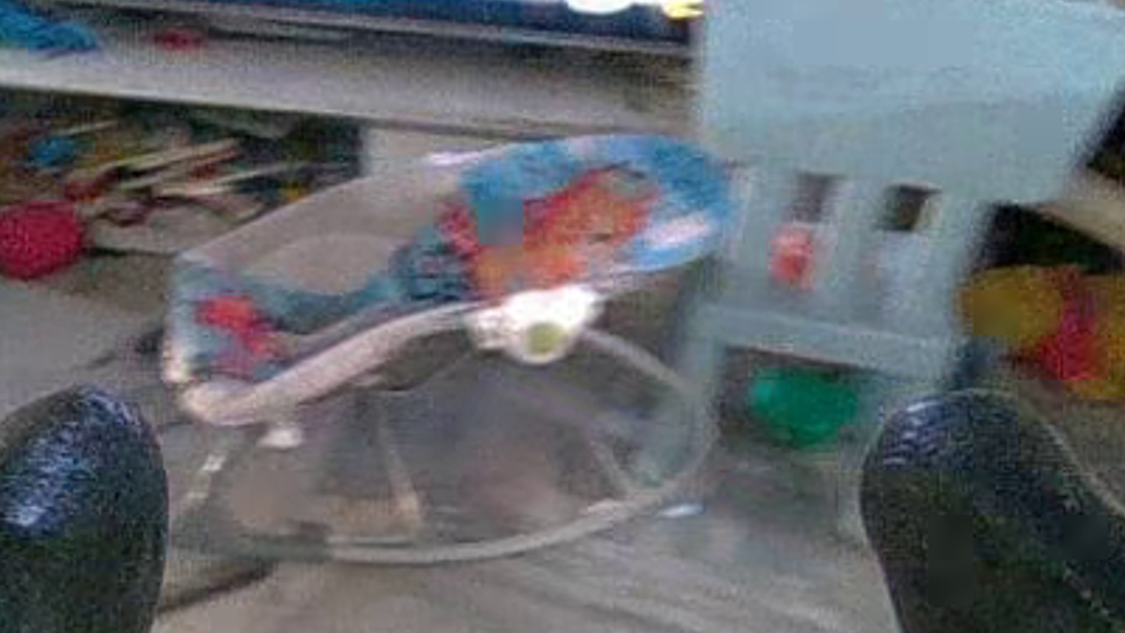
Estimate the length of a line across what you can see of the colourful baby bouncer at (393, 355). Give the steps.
True size ≈ 47.0 cm
Edge pixels: (166, 367), (627, 343)
Size in the image = √((627 - 166)² + (367 - 343)²) = 462 px
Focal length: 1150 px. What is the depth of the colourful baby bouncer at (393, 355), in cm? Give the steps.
Depth = focal length · true size / size in the image = 1150 · 47.0 / 462 = 117.0 cm
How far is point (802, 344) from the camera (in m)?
1.168
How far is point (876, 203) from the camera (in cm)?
107.0
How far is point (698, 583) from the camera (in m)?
1.206
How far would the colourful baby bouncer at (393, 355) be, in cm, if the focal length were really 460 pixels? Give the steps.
Depth = focal length · true size / size in the image = 460 · 47.0 / 462 = 46.8 cm
